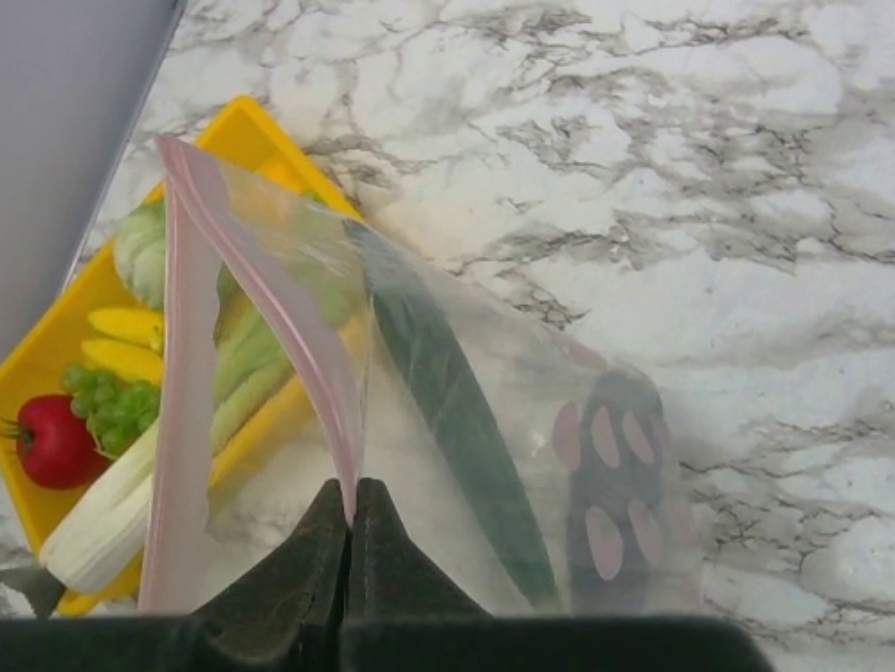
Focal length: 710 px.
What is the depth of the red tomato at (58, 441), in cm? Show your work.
Actual size ≈ 5.9 cm
Endpoints: (22, 464), (84, 426)
Size in the image = √((84 − 22)² + (464 − 426)²) = 73 px
Depth = focal length × actual size / size in the image = 710 × 5.9 / 73 = 57.4 cm
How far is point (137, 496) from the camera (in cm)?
48.5
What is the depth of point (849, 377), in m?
0.390
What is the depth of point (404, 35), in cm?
58.7
